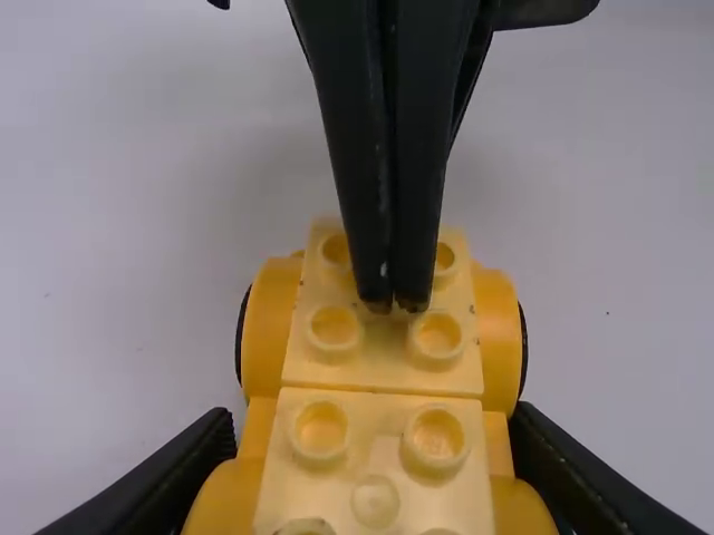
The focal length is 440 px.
**Does the spot at pixel (329, 94) lie beyond 10 cm of the camera? (yes/no)**
no

**Out of the spot at pixel (644, 87) and the spot at pixel (406, 310), which one is the farther away?**
the spot at pixel (644, 87)

**Check which of the spot at pixel (253, 190) and the spot at pixel (99, 294) is farther from the camera.**
the spot at pixel (253, 190)

**In this picture, how far from the camera is the spot at pixel (462, 269)? Round it.**
approximately 8 cm

**how far away is the spot at pixel (174, 419) from the camera in this shot
Round it.**
approximately 10 cm

